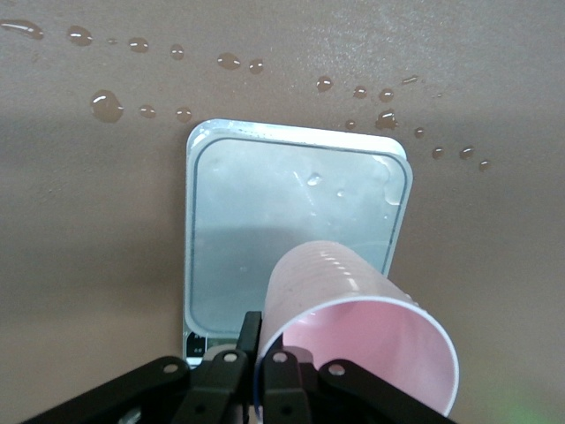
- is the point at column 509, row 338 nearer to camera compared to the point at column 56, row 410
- No.
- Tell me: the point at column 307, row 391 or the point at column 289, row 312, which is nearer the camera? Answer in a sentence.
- The closer one is the point at column 307, row 391.
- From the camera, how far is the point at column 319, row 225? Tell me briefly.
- Roughly 0.223 m.
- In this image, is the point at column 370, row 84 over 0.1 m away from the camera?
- Yes.
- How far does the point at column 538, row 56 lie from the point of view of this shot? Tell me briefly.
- Roughly 0.241 m.
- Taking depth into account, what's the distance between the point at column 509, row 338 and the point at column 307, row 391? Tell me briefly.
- ~0.326 m
